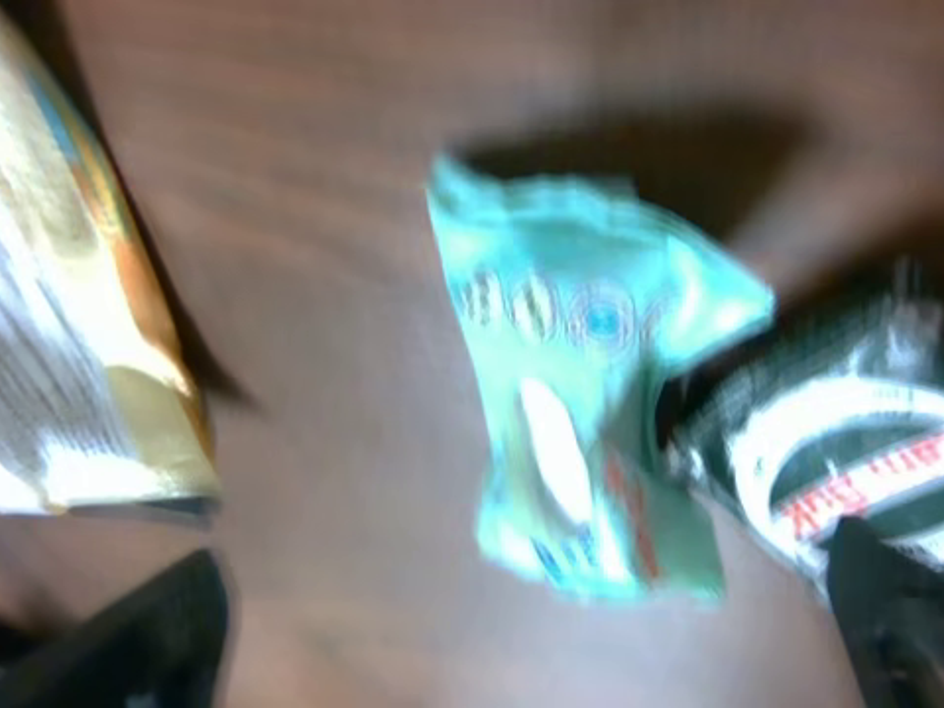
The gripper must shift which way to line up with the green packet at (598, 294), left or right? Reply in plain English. To center on the green packet at (598, 294), the arm must translate right.
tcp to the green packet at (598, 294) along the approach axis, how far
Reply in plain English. The remaining forward travel before the fingers are even with the green packet at (598, 294) is 4.7 cm.
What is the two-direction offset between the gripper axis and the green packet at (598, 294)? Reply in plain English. The alignment correction needed for the green packet at (598, 294) in the gripper's own frame is 1.8 cm right and 2.9 cm up.
